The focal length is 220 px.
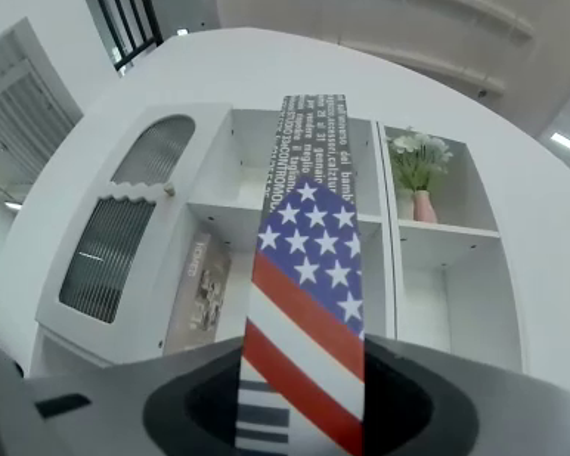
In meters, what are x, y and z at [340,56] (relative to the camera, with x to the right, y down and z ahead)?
(0.358, -1.198, 1.294)

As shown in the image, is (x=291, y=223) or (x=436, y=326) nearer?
(x=291, y=223)

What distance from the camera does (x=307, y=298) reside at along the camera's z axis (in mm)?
83

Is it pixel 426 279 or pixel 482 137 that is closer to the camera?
pixel 426 279

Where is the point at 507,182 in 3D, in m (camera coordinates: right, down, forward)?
(0.984, -0.208, 0.704)

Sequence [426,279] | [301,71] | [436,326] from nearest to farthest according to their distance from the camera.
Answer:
[436,326], [426,279], [301,71]

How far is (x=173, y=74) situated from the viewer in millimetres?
1269

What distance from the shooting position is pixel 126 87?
1.262 meters

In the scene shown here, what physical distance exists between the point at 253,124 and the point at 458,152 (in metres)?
0.600

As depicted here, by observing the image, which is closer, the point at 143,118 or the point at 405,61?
the point at 143,118

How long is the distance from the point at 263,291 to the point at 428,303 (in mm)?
627

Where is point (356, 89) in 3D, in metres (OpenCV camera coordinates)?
(0.369, -0.749, 1.041)

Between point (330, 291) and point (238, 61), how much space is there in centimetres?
168.7

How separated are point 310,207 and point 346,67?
154.0 centimetres

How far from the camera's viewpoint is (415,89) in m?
1.072

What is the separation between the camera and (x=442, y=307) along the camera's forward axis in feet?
1.694

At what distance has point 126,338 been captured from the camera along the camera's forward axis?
12.11 inches

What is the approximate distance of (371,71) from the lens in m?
1.175

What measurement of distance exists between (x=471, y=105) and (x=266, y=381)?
1.737 meters

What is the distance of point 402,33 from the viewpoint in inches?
107.06

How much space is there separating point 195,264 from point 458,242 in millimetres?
566

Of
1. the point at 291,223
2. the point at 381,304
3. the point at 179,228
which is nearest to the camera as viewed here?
the point at 291,223

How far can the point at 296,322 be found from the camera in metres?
0.080
